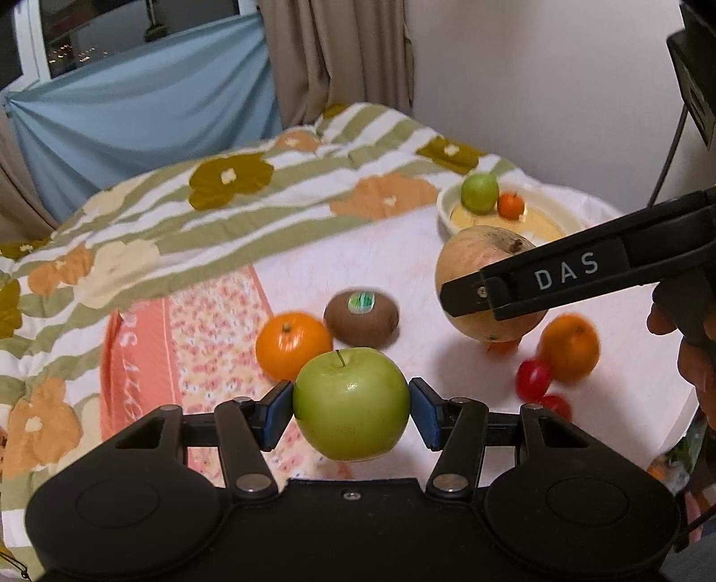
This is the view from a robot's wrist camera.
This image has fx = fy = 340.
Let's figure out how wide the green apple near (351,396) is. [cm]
About 5 centimetres.
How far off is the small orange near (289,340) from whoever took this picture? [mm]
Close to 242 millimetres.
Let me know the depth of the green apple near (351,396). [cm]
It's about 12 centimetres away.
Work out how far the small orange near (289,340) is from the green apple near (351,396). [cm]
13 centimetres
